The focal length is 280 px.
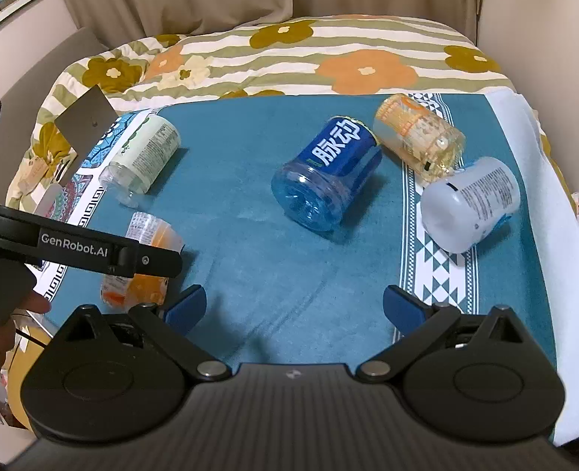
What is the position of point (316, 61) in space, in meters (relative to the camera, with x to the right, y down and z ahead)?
(0.084, -0.536, 0.738)

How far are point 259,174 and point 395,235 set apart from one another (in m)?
0.154

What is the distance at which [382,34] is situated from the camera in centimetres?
76.6

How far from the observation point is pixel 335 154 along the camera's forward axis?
20.7cm

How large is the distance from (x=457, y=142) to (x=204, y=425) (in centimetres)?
26.2

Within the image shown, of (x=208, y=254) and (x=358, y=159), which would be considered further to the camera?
(x=208, y=254)

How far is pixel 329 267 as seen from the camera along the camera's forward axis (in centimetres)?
22.8

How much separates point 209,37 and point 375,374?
1.401 metres

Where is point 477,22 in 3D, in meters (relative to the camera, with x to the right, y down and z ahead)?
(0.877, -0.975, 0.768)

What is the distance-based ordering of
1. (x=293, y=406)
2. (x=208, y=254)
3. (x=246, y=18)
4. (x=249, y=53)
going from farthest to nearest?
(x=246, y=18) > (x=249, y=53) > (x=208, y=254) > (x=293, y=406)

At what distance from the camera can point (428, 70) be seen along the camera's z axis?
0.628m

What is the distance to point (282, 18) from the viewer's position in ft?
3.142

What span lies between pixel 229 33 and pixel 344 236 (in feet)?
3.973

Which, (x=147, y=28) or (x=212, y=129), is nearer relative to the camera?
(x=212, y=129)

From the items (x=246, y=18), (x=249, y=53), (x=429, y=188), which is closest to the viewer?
(x=429, y=188)

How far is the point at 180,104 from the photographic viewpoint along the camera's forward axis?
421 mm

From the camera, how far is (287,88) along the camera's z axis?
0.692m

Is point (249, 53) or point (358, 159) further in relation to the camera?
point (249, 53)

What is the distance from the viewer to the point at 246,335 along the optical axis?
213 mm

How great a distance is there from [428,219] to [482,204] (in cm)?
5.3

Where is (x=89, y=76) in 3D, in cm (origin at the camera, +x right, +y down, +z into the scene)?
(-94.1, -72.9, 88.5)

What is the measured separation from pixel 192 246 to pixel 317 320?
14.2 centimetres

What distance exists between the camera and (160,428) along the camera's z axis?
0.038 meters
